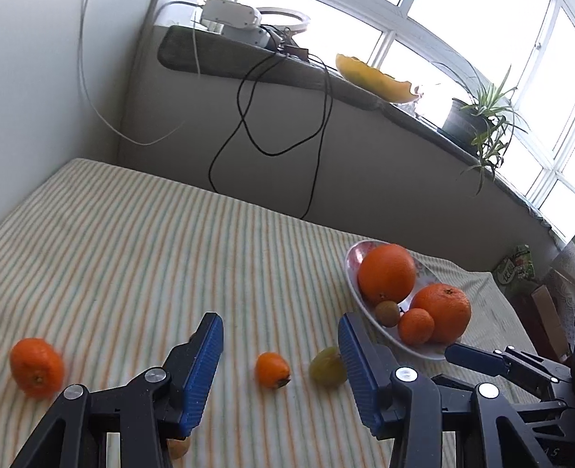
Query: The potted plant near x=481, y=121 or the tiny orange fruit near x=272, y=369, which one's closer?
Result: tiny orange fruit
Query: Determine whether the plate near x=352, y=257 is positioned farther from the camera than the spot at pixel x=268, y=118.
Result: No.
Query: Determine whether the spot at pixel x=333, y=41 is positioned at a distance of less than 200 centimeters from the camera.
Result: Yes.
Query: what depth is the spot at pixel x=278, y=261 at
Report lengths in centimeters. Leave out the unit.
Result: 31.4
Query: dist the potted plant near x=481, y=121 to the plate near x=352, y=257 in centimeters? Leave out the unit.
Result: 50.5
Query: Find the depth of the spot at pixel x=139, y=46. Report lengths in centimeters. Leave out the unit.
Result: 39.7
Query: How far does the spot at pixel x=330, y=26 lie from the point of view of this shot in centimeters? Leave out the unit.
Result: 103.5
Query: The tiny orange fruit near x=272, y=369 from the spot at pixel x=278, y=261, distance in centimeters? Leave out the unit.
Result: 14.1
